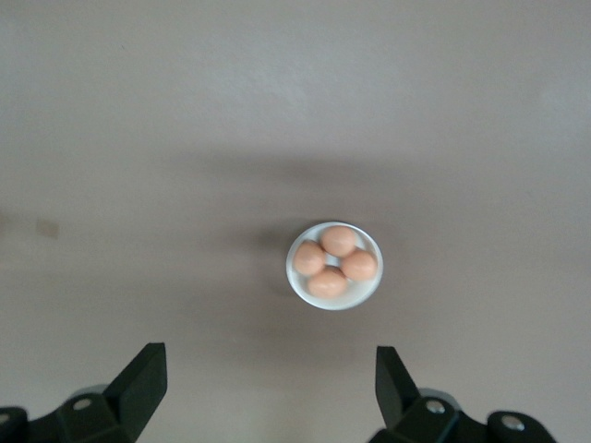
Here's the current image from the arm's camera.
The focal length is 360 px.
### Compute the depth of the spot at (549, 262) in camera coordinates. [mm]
508 mm or so.

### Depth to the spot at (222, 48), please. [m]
Close to 0.429 m.

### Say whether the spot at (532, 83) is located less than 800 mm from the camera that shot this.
Yes.

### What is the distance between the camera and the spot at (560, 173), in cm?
Maybe 47.4 cm.

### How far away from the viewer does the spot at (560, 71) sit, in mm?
The camera is 440 mm from the spot at (560, 71).

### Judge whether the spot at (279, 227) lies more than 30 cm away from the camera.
Yes.

